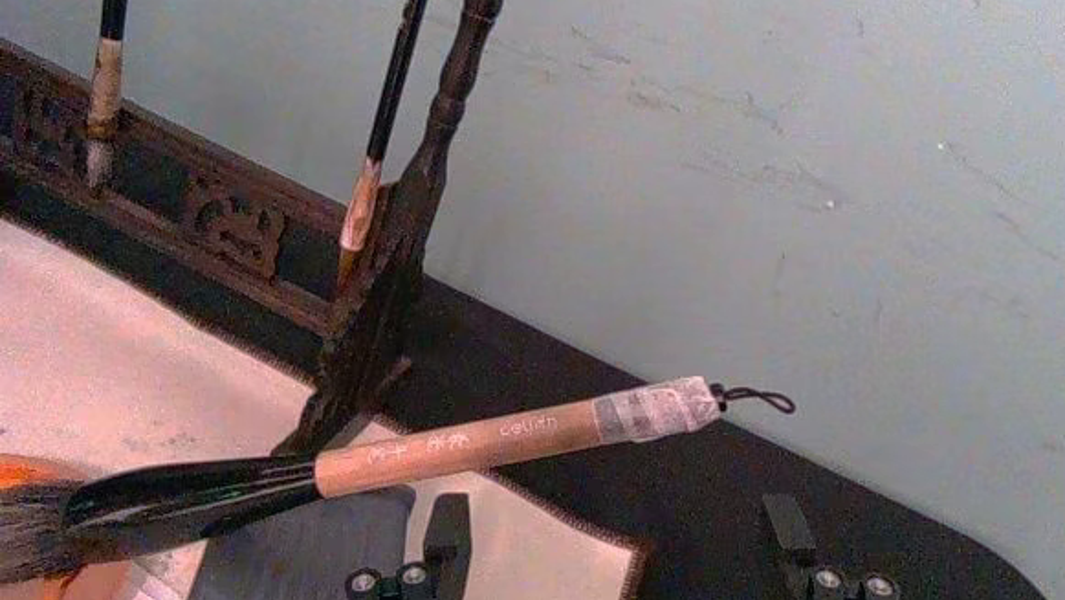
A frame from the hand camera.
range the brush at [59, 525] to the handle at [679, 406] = 17.9 centimetres.
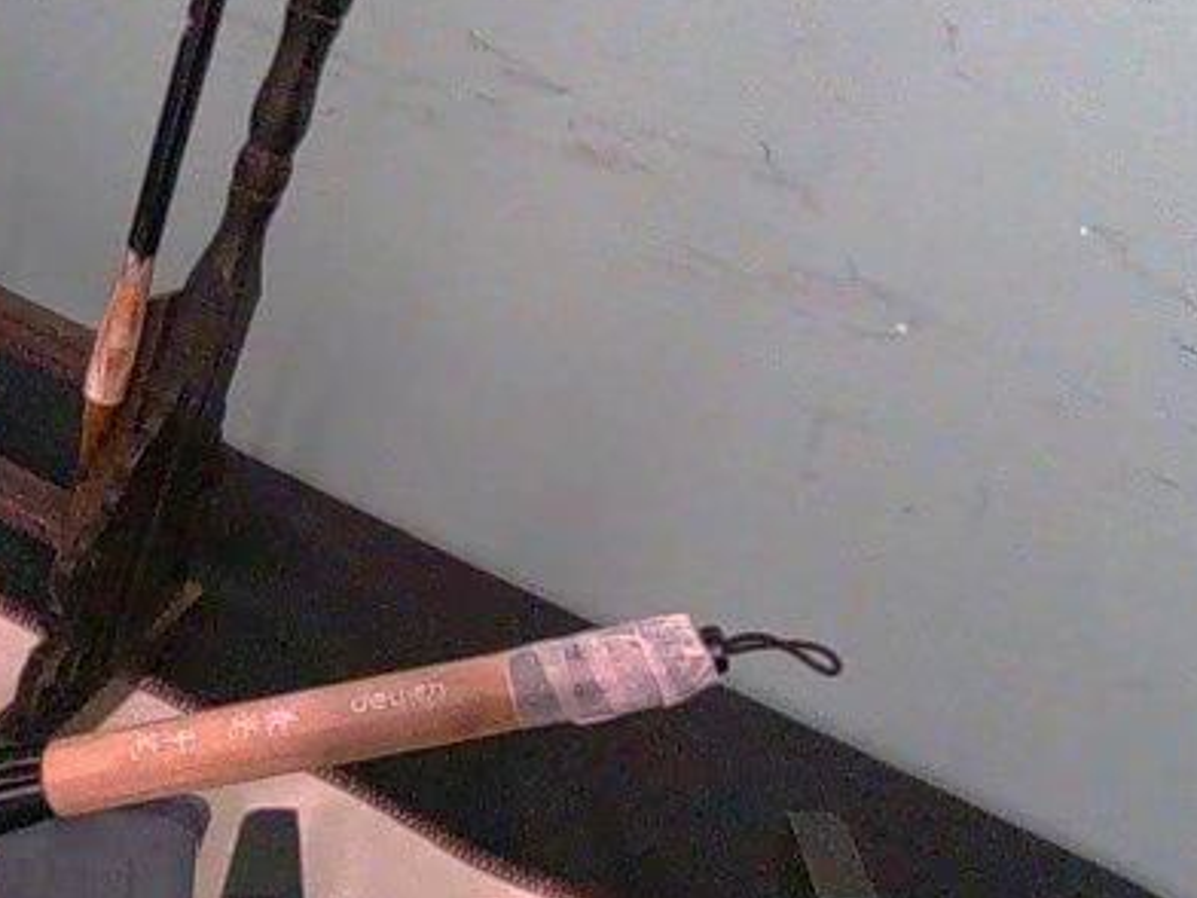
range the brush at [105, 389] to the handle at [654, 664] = 15.1 centimetres.
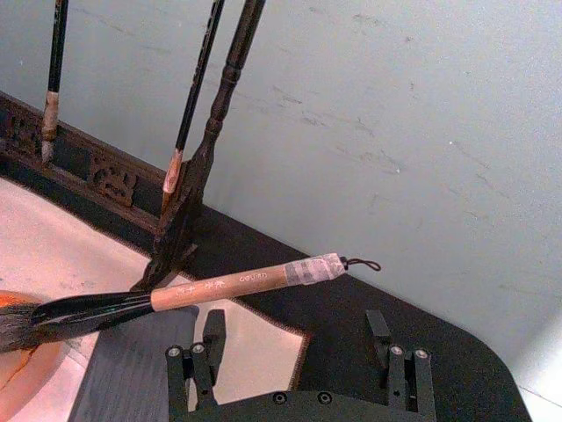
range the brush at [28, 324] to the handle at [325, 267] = 18.0 centimetres.
